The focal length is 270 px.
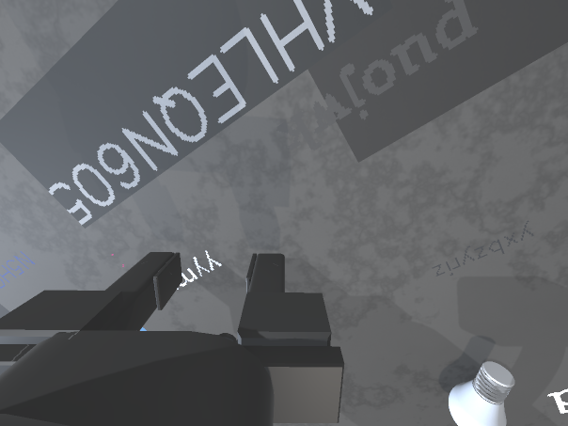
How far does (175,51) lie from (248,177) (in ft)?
0.176

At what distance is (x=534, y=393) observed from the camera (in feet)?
0.503

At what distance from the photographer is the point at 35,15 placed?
0.100m

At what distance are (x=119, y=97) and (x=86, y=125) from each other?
20 millimetres

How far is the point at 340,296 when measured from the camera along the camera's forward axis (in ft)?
0.452

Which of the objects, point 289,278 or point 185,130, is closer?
point 185,130

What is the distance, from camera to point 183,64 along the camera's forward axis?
10.2cm

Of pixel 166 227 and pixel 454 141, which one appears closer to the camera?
pixel 454 141

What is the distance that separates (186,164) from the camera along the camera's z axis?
0.117 m

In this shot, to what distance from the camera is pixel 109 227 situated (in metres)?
0.133

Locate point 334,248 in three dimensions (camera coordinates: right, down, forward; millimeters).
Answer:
(24, 17, 127)

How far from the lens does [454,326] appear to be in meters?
0.139

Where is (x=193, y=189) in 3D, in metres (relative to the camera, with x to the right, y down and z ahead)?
(-0.041, -0.011, 0.121)

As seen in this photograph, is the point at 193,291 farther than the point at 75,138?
Yes

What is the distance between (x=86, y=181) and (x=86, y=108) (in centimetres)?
3.2

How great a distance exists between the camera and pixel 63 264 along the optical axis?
0.474ft

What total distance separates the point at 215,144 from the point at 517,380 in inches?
8.19
